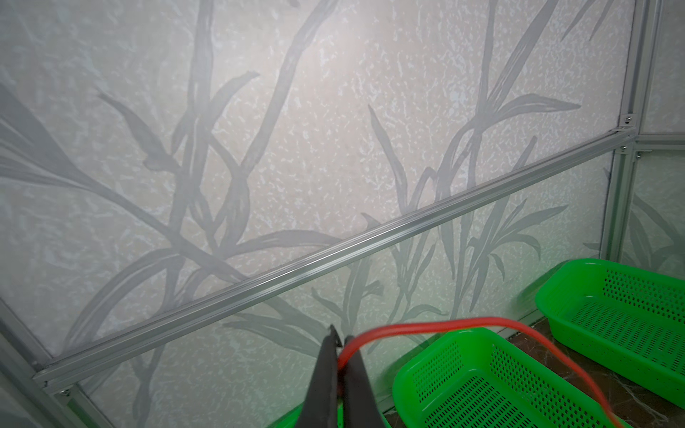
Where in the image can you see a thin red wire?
(426, 325)

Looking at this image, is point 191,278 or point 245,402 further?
point 245,402

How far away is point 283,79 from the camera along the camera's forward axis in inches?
13.68

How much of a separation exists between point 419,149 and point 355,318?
33.9 cm

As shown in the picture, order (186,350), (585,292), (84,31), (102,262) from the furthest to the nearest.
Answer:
(585,292), (186,350), (102,262), (84,31)

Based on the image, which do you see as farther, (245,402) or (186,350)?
(245,402)

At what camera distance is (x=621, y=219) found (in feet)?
2.10

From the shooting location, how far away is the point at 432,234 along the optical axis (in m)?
0.51

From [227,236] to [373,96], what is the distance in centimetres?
31.7

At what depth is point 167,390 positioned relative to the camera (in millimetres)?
406

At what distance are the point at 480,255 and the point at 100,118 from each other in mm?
710

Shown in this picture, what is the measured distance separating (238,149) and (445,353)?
0.57m

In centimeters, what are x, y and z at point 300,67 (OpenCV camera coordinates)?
(-5.9, -19.8, 35.0)

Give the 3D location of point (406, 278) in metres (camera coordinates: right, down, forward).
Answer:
(0.139, 0.131, 0.515)

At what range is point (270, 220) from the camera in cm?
39.3

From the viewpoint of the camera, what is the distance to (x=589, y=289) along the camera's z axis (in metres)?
0.64

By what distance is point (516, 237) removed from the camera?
592 mm

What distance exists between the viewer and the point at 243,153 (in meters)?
0.36
